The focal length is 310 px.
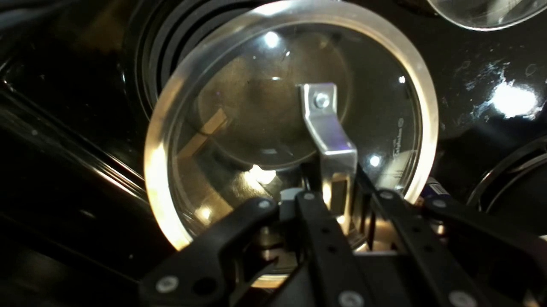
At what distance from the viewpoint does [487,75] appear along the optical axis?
13.77 inches

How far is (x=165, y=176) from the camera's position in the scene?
0.537 ft

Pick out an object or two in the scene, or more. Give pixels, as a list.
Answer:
- glass lid [256,119]

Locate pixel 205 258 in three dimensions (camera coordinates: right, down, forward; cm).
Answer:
(-2.0, 3.0, 9.2)

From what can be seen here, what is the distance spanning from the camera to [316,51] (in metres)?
0.17

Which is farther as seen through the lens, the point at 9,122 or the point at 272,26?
the point at 9,122

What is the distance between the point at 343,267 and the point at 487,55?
358 mm

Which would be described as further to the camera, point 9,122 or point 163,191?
point 9,122

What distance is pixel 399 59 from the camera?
6.73 inches

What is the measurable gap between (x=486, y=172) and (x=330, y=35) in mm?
383

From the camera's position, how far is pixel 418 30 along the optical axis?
31.0cm

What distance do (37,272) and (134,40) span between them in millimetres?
198

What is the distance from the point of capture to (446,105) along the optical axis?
36.1 centimetres

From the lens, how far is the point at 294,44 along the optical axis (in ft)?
0.55

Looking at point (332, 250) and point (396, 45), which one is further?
point (396, 45)

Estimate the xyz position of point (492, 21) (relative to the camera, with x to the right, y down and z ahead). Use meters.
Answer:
(0.199, -0.123, 0.288)

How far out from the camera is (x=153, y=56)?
0.889 feet

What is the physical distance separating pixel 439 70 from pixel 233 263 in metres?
0.33
